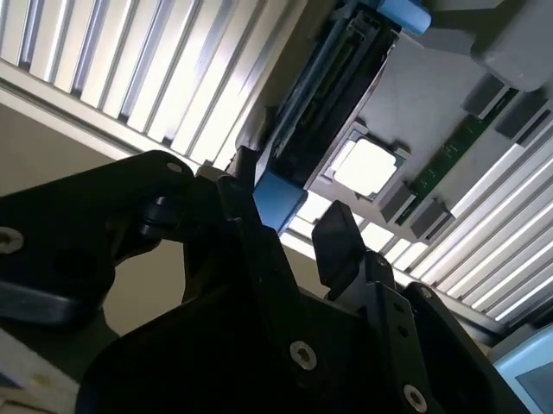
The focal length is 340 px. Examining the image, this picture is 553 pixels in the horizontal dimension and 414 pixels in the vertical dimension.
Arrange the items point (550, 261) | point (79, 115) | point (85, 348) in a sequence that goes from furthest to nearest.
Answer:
point (550, 261), point (79, 115), point (85, 348)

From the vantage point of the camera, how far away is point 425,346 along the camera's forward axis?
0.099 meters

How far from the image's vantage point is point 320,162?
14.1 centimetres

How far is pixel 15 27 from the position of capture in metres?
0.260

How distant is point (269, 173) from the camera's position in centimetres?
14.4

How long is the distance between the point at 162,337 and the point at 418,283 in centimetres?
8.6

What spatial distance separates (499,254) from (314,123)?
0.320m

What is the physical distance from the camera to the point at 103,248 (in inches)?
2.77

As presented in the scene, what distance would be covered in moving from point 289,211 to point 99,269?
9.4cm

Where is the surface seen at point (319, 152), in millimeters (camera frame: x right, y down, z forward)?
(18, -21, 138)

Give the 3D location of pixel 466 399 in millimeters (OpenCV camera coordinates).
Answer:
(48, 48, 84)

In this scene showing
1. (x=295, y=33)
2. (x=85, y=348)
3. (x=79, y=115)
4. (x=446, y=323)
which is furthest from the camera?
(x=79, y=115)

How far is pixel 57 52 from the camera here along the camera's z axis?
10.63 inches

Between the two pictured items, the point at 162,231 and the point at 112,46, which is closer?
the point at 162,231

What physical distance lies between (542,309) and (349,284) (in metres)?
0.402

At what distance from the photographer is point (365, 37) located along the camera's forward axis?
0.117 meters

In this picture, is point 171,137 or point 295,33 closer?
point 295,33

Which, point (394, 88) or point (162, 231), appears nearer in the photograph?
point (162, 231)

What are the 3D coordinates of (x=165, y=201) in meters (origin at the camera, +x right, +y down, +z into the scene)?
(-0.031, -0.001, 0.098)

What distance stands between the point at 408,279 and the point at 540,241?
0.133 meters

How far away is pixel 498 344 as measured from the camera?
0.398m

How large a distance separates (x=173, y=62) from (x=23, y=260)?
0.247 metres

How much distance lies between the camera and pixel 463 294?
1.267 feet
